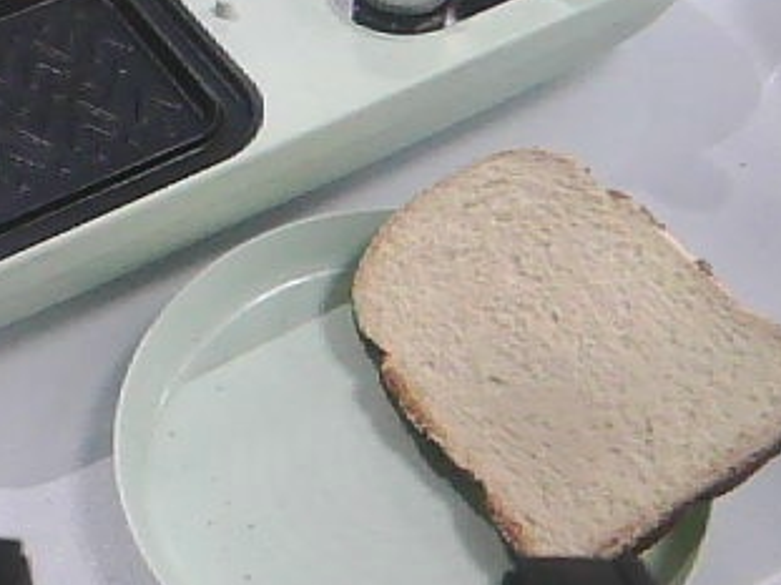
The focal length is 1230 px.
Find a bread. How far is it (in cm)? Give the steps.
Location: (548, 335)
Edge pixels: (444, 182), (704, 495)
Span in pixels = √((704 − 444)² + (495 − 182)²) = 407 px
Real span ≈ 13.4 cm
Depth = focal length × real span / span in pixels = 1230 × 13.4 / 407 = 40.5 cm
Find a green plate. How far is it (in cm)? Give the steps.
Location: (290, 515)
Edge pixels: (144, 557), (421, 457)
Span in pixels = √((421 − 144)² + (557 − 457)²) = 294 px
Real span ≈ 9.7 cm
Depth = focal length × real span / span in pixels = 1230 × 9.7 / 294 = 40.6 cm
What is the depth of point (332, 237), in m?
0.437
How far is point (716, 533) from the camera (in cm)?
39.2
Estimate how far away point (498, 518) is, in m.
0.371
